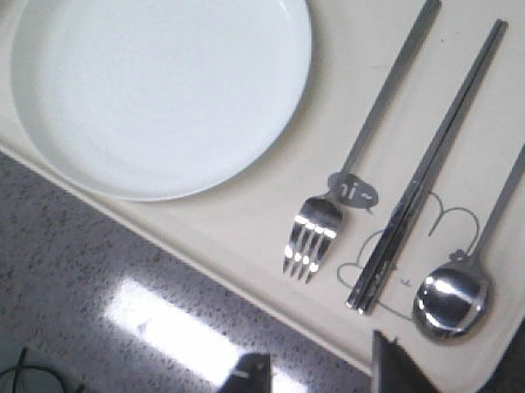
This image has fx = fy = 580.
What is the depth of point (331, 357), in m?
0.320
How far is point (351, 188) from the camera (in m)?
0.332
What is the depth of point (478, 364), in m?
0.304
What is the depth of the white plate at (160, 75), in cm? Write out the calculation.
Actual size ≈ 18.0 cm
Opposite edges: (12, 83), (304, 83)
Size in the image = 304 - 12 = 292 px
Depth = focal length × actual size / size in the image = 580 × 18.0 / 292 = 35.8 cm
